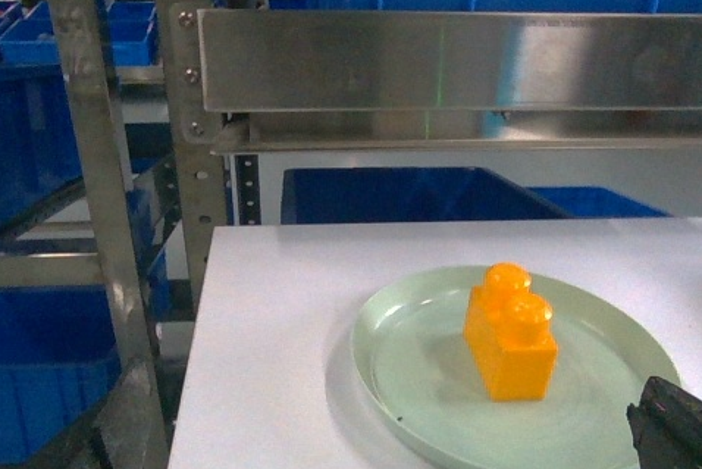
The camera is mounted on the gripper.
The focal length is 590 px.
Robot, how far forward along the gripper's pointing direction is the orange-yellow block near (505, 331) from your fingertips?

0.179 metres

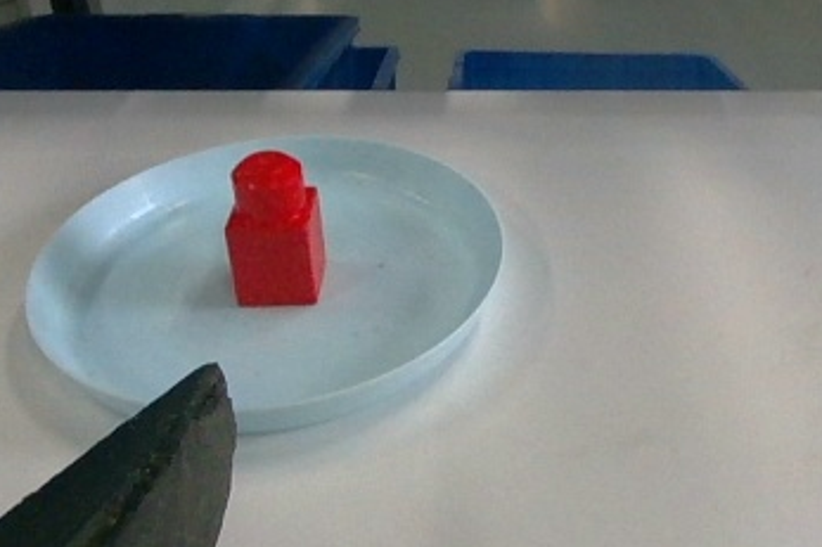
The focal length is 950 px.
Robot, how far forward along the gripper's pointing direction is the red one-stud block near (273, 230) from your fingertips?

0.221 metres

